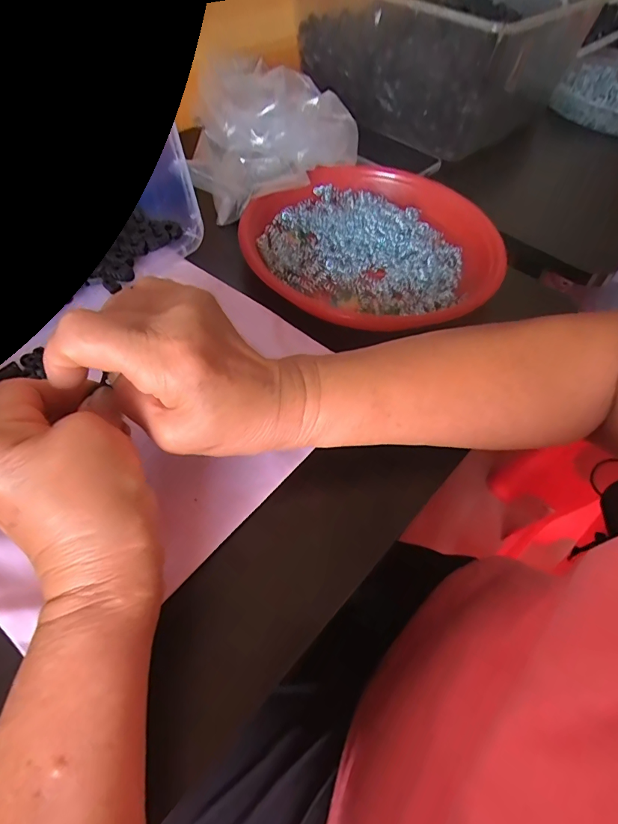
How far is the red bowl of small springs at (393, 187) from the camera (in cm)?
40.3
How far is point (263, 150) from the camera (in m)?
0.37
